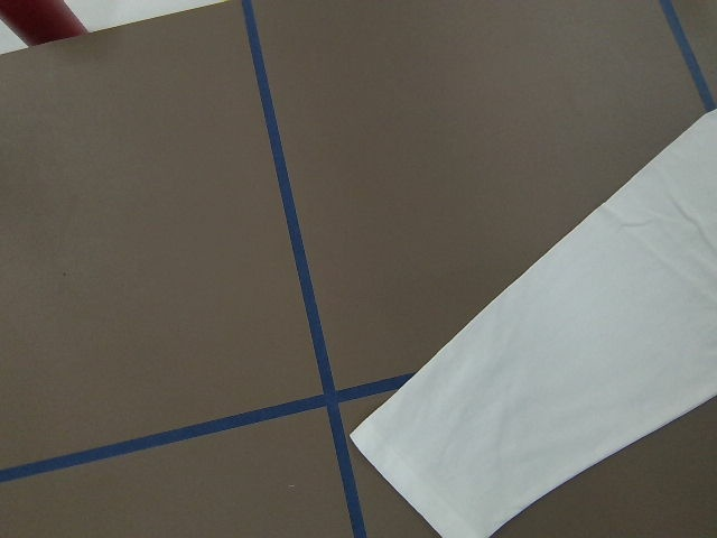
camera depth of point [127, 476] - 42.4 centimetres
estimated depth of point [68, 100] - 50.0 centimetres
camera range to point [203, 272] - 46.0 centimetres
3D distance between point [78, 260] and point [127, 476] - 19.2 centimetres
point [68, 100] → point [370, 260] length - 33.1 centimetres
